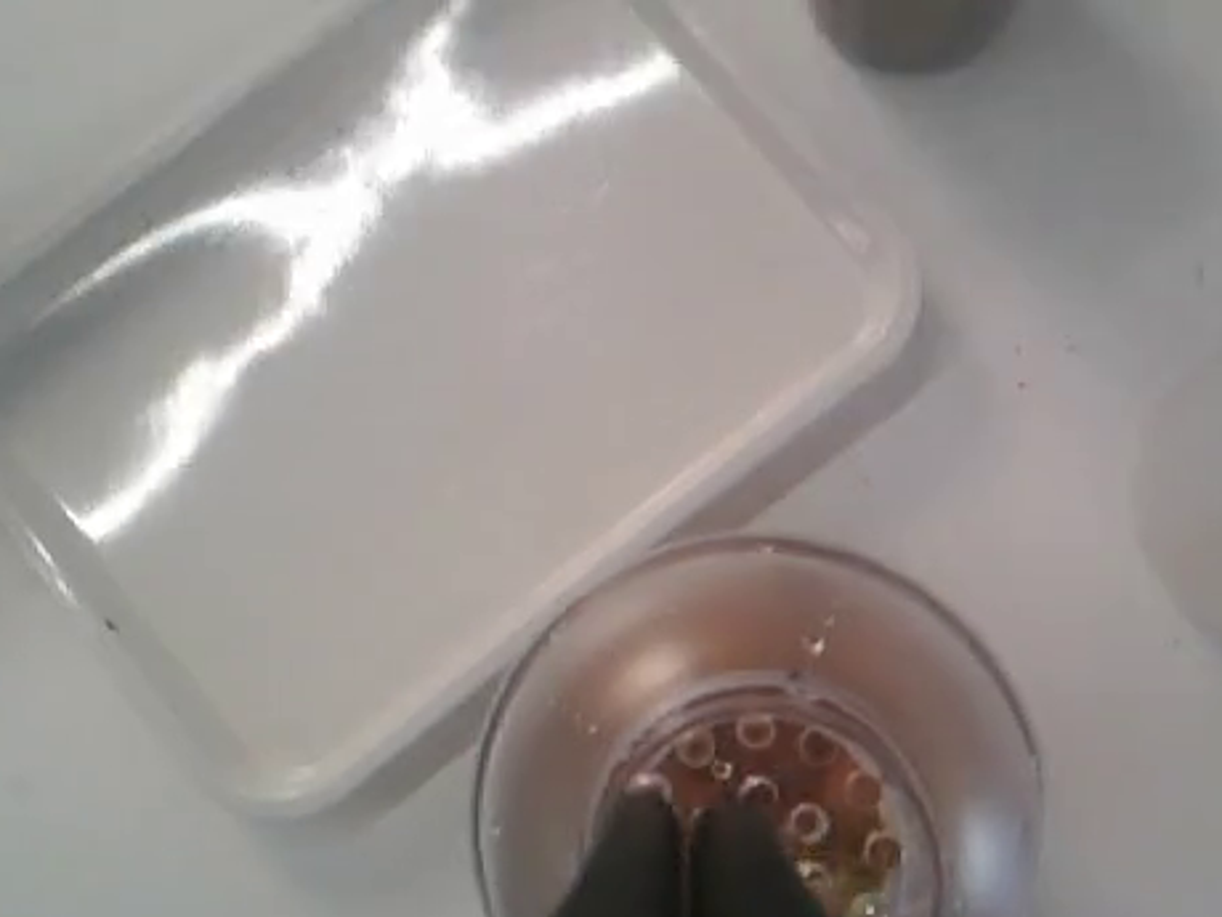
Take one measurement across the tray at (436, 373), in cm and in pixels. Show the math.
True size ≈ 23.1 cm
Edge pixels: (98, 620), (752, 102)
Apparent size = √((752 − 98)² + (620 − 102)²) = 834 px
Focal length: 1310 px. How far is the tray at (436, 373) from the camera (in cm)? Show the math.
Depth = focal length × true size / apparent size = 1310 × 23.1 / 834 = 36.3 cm
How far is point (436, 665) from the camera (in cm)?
35.6
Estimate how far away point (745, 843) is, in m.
0.105
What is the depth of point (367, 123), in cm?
37.4
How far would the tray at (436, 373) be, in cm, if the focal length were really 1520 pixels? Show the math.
Depth = focal length × true size / apparent size = 1520 × 23.1 / 834 = 42.1 cm
